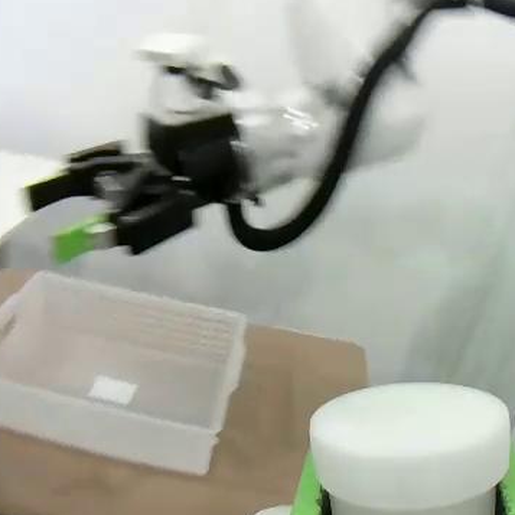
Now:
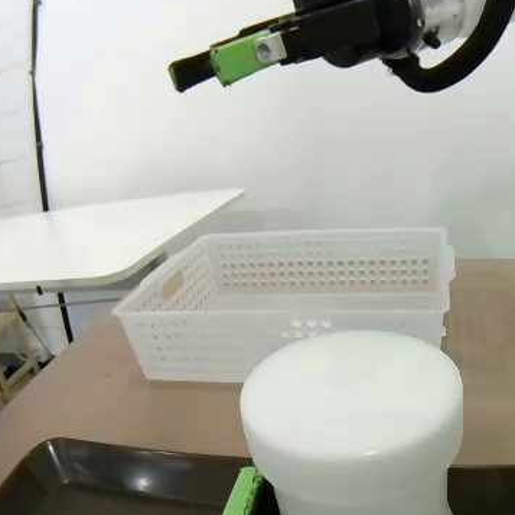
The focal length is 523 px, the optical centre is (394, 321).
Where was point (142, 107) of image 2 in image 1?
[21, 54]
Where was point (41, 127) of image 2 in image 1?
out of view
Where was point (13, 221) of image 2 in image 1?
out of view
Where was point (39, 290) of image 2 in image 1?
out of view
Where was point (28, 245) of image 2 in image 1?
out of view
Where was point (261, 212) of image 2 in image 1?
hidden
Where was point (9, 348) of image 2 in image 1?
out of view
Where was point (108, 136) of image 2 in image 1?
out of view
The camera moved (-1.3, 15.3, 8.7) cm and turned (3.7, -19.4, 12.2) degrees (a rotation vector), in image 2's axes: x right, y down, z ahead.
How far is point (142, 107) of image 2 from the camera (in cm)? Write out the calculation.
In image 1: (21, 54)
Lens distortion: too large to triangulate
Estimated depth ≈ 135.0 cm
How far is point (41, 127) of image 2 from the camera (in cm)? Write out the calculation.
In image 1: out of view, so can't triangulate
Estimated depth ≈ 141.0 cm
